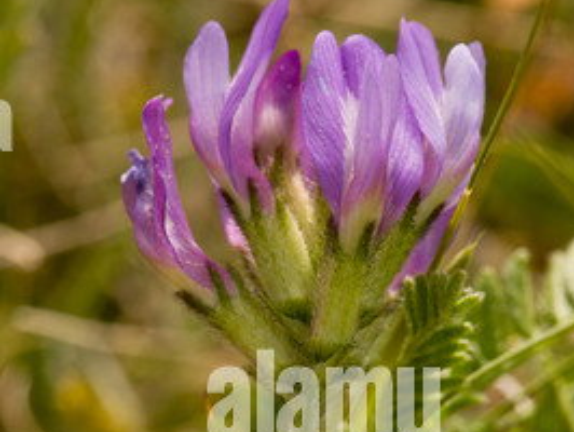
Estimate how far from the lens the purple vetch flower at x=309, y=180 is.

It's 0.193 m away.

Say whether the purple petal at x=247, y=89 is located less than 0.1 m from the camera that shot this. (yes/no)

No.

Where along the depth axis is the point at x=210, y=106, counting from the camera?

Approximately 0.187 m.

